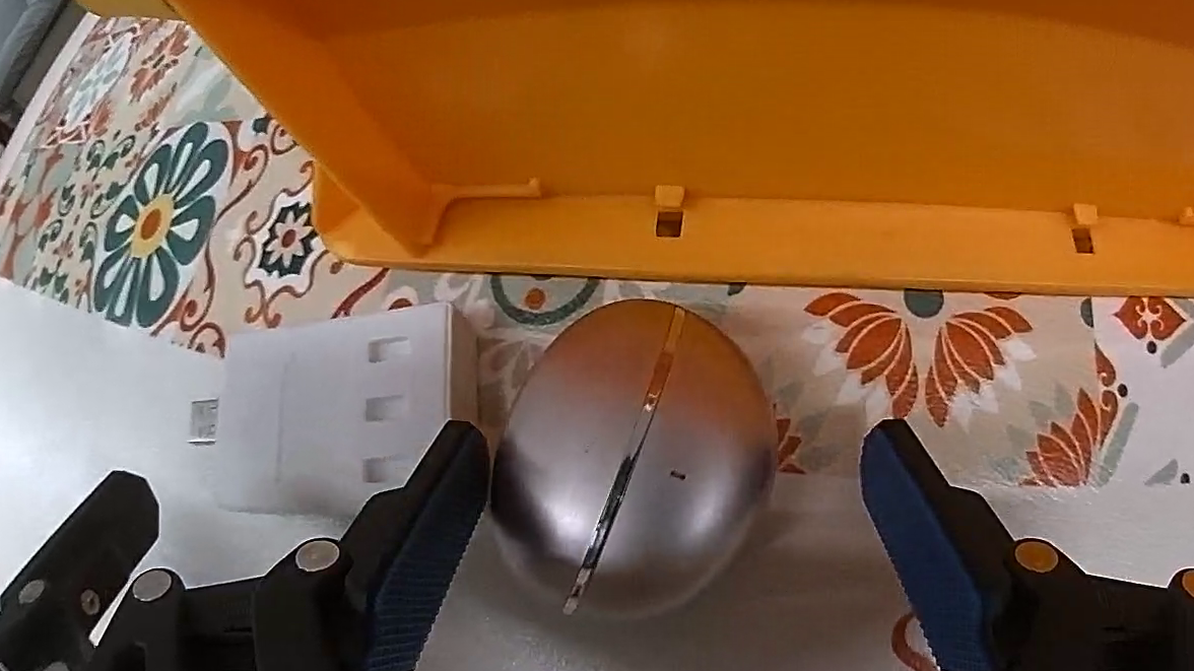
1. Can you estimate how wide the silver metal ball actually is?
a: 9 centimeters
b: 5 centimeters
b
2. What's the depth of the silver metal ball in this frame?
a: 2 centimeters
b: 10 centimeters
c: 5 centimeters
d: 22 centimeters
b
